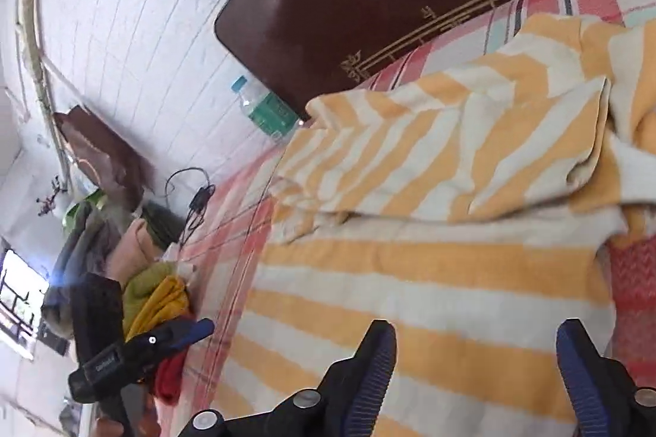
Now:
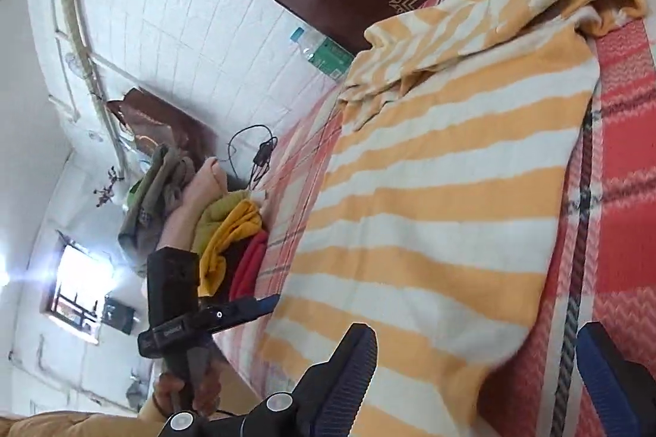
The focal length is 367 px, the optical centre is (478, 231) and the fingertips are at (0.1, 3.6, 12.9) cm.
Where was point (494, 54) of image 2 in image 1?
[462, 232]
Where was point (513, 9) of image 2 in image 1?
[496, 167]
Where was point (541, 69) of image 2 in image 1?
[530, 285]
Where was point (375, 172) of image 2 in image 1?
[302, 335]
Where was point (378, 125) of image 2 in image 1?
[308, 258]
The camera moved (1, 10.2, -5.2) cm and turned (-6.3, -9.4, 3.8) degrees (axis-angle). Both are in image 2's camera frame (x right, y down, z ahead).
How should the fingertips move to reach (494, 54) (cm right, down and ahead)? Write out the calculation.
Same point in image 1: (462, 232)
Lens distortion: too large to triangulate
Depth by eye ≈ 23.3 cm
Right of the camera ≈ 1.1 cm
Down from the camera ≈ -12.2 cm
From the fingertips = (right, down, depth) - fingertips = (1.1, -12.2, 23.3) - (0.1, 3.6, 12.9) = (1.0, -15.8, 10.4) cm
Between the fingers? no
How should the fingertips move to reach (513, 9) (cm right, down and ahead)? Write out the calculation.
Same point in image 1: (496, 167)
Lens distortion: too large to triangulate
Depth by eye ≈ 21.3 cm
Right of the camera ≈ 2.4 cm
Down from the camera ≈ -14.9 cm
From the fingertips = (right, down, depth) - fingertips = (2.4, -14.9, 21.3) - (0.1, 3.6, 12.9) = (2.3, -18.5, 8.4) cm
Between the fingers? no
